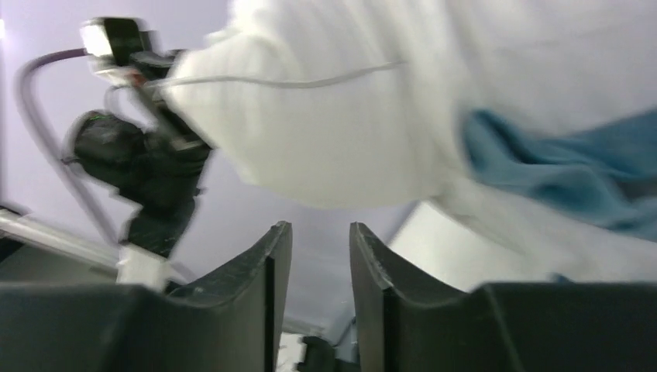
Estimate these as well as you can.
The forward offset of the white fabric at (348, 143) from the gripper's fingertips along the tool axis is 6.4 centimetres.
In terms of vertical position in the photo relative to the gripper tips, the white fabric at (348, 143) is further up.
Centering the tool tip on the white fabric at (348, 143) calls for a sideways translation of 1.6 centimetres to the right.
